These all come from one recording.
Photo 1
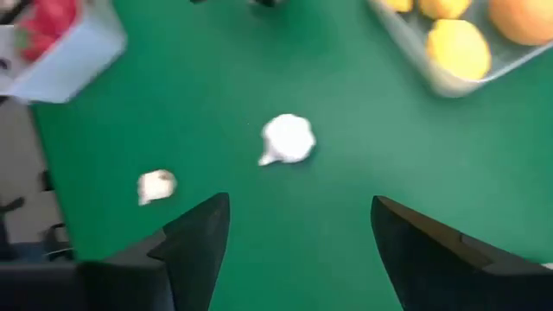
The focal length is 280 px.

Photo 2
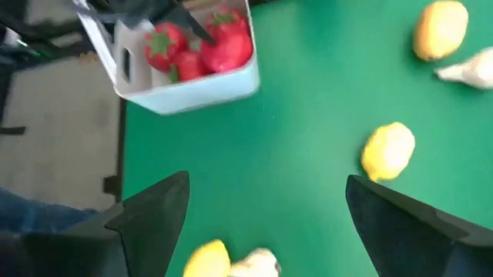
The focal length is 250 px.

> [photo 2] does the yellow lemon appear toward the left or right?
right
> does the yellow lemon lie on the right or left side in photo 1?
right
